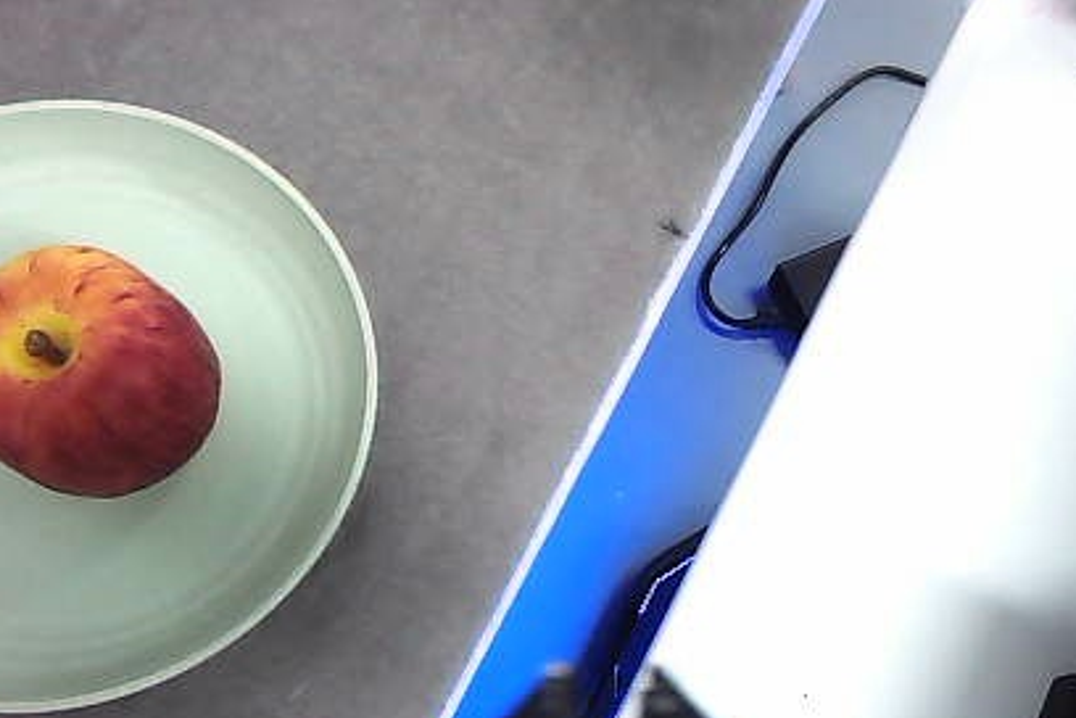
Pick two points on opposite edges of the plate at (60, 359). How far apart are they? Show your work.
True size ≈ 19.9 cm
Edge pixels: (58, 101), (64, 706)
Size in the image = √((64 − 58)² + (706 − 101)²) = 605 px
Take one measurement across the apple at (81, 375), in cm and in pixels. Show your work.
True size ≈ 6.5 cm
Edge pixels: (19, 469), (147, 278)
Size in the image = √((147 − 19)² + (469 − 278)²) = 230 px
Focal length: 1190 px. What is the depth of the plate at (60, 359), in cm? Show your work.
Distance from the camera = focal length × true size ÷ size in the image = 1190 × 19.9 ÷ 605 = 39.1 cm
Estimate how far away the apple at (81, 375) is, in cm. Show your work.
Distance from the camera = focal length × true size ÷ size in the image = 1190 × 6.5 ÷ 230 = 33.6 cm
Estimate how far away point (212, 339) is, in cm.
40.1
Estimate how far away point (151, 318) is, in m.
0.34
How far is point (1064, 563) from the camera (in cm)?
42.4
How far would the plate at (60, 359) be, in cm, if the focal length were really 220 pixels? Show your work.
Distance from the camera = focal length × true size ÷ size in the image = 220 × 19.9 ÷ 605 = 7.2 cm
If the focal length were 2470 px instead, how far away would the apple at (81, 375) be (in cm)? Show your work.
Distance from the camera = focal length × true size ÷ size in the image = 2470 × 6.5 ÷ 230 = 69.8 cm
